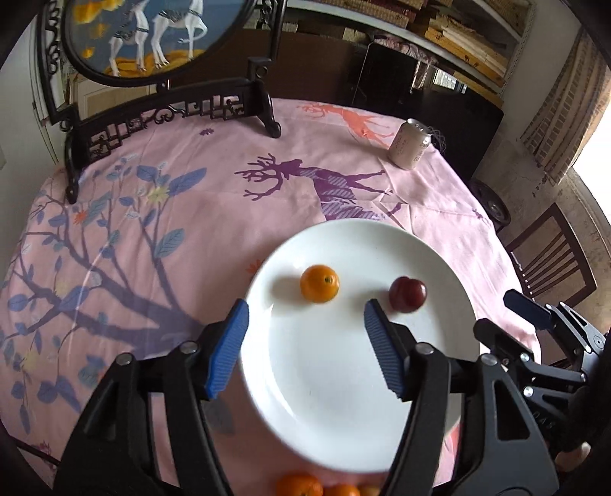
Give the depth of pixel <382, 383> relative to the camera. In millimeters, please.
183 mm
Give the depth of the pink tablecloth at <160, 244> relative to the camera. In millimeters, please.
222 mm
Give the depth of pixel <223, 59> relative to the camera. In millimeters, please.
737 mm
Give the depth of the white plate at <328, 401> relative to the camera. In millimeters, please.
167 mm
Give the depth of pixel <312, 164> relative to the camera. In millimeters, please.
351 mm
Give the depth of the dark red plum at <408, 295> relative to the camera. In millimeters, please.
211 mm
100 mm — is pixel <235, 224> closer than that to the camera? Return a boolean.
False
